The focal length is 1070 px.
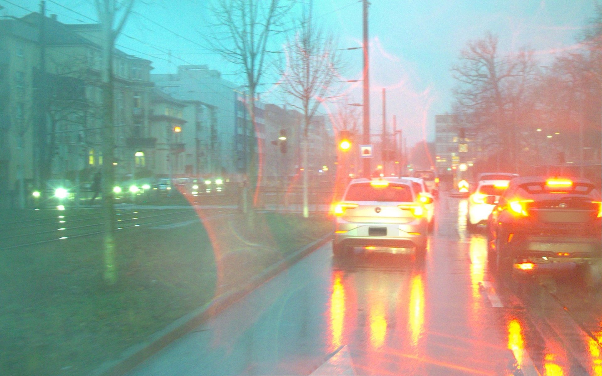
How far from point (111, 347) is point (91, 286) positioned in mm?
4939

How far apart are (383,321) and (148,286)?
22.0 ft

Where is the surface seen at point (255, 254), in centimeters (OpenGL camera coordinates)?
(-74, -119, -1845)

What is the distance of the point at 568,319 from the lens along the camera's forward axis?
50.4 ft

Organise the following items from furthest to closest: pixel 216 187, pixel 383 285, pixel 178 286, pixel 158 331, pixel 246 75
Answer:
pixel 216 187, pixel 246 75, pixel 383 285, pixel 178 286, pixel 158 331

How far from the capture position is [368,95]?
4946 centimetres

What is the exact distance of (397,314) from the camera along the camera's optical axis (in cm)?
1878

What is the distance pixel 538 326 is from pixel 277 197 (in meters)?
24.1

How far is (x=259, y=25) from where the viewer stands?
22.7 m

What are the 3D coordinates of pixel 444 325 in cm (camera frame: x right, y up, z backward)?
(252, -244, -1863)

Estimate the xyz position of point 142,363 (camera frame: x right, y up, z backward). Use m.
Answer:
(-1.22, -1.38, -8.35)

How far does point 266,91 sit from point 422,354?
6.96 meters

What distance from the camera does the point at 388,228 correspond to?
741 inches

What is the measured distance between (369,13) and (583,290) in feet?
115

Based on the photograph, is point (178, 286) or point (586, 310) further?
point (586, 310)

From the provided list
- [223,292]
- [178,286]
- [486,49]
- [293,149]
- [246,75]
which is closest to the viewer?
[223,292]

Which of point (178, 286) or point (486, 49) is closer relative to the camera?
point (178, 286)

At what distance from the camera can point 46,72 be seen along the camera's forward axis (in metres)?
43.7

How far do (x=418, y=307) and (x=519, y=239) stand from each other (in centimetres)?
372

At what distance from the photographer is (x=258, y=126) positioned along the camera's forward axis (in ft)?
74.8

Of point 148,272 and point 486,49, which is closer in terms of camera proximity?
point 148,272

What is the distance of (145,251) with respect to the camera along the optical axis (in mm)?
19593

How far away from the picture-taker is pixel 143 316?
1048 centimetres
